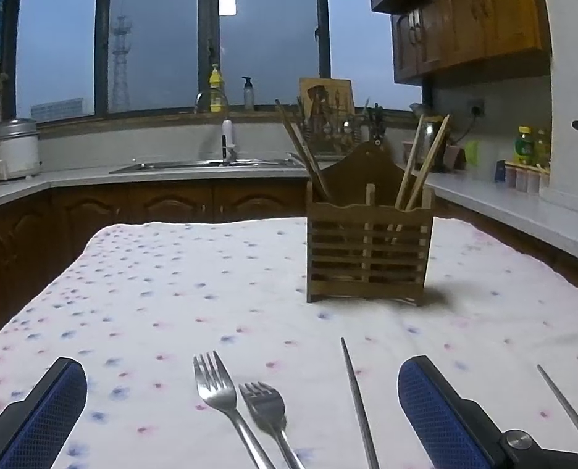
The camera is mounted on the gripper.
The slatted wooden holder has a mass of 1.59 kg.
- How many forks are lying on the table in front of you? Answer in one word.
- Two
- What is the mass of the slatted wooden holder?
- The slatted wooden holder has a mass of 1.59 kg.
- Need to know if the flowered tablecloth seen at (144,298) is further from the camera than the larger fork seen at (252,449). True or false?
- True
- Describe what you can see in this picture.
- A kitchen table with a spotted white cloth holds metal utensils and a slatted wooden holder with sticks in it, with a counter, a sink and windows behind.
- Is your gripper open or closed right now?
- My gripper is open.
